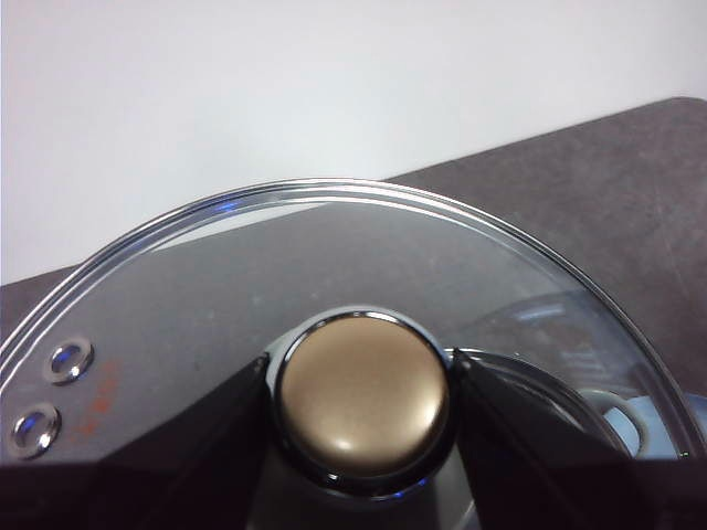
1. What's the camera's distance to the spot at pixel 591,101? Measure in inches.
About 39.7 inches.
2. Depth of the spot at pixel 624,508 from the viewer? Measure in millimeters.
63 millimeters, roughly.
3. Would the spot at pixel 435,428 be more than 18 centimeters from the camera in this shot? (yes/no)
no
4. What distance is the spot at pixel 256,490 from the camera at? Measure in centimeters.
Somewhere near 11.2 centimeters.
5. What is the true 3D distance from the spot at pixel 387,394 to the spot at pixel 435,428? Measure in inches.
Straight line: 0.5 inches.
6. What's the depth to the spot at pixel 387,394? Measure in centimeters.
Roughly 10.6 centimeters.
